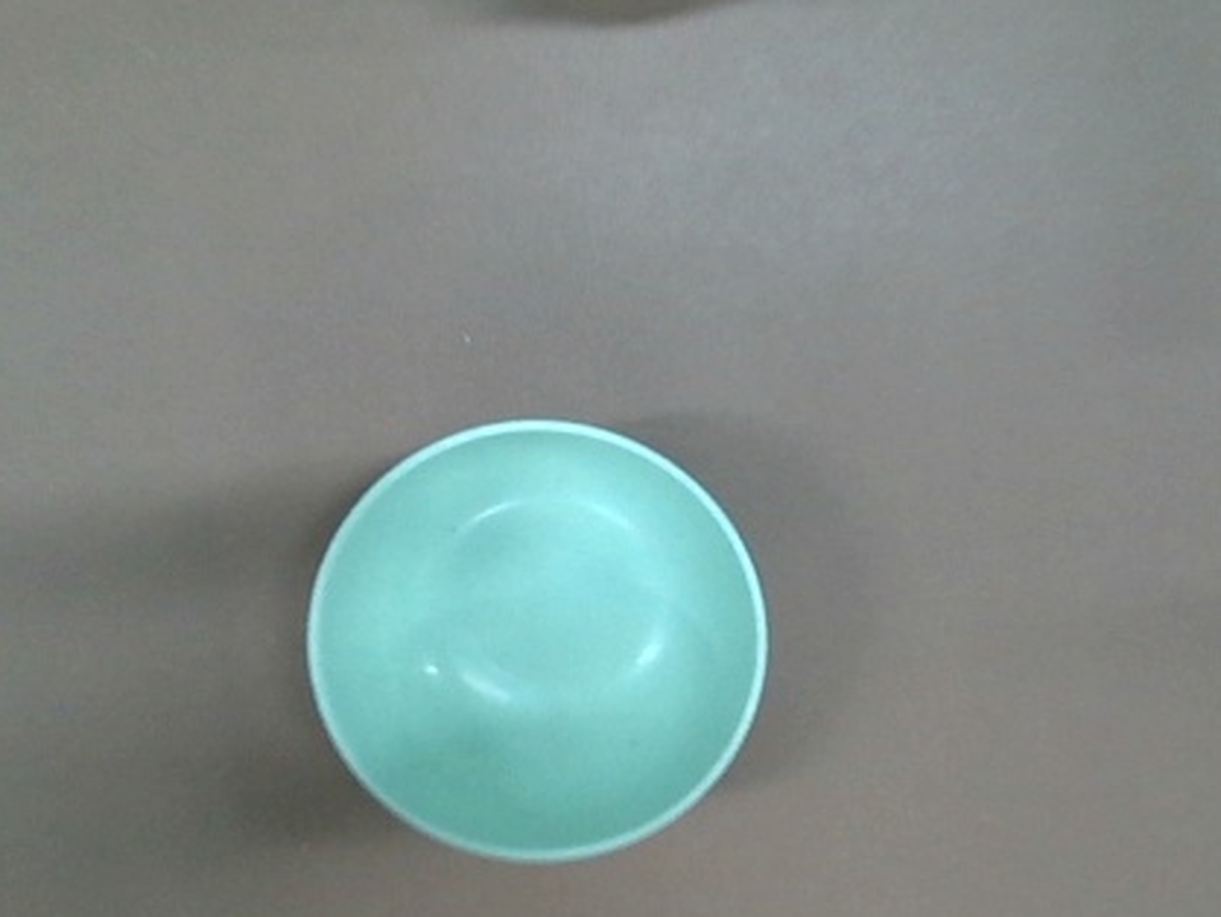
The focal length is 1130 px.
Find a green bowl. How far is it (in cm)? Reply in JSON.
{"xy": [536, 632], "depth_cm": 36.7}
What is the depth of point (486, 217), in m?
0.35
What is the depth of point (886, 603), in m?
0.38
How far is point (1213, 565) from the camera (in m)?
0.38
